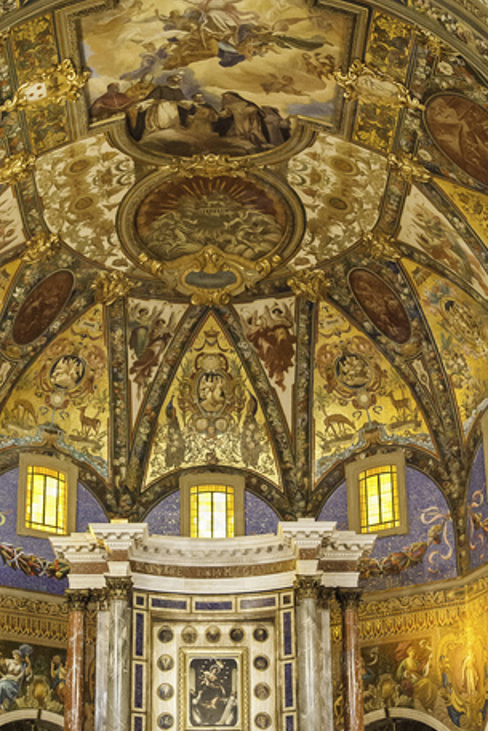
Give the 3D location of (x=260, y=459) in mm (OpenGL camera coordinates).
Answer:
(325, -1928, -31125)

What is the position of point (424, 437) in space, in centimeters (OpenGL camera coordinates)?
(355, -142, -3004)

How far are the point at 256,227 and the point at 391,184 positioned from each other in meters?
3.52

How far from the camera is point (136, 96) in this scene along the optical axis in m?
23.8

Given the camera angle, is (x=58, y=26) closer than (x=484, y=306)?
Yes

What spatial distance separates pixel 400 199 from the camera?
83.0ft

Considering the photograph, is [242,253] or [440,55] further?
[242,253]

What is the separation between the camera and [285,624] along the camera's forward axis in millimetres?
28133

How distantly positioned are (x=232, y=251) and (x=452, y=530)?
680 cm

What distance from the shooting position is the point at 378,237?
26949 millimetres

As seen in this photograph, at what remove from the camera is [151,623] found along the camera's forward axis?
2834 centimetres

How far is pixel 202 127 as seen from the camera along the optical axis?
24980mm

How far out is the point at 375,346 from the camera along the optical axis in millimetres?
29939

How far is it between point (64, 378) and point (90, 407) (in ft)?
2.91

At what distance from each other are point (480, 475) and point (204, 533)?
19.0ft

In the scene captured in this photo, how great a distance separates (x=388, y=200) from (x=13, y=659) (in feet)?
36.5

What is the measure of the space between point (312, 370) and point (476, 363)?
386 centimetres

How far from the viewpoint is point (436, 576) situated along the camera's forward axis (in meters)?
29.3

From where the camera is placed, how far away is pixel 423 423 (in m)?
30.0

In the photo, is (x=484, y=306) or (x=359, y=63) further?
(x=484, y=306)

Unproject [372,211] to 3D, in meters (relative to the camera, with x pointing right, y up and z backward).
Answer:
(2.20, 2.64, -26.30)
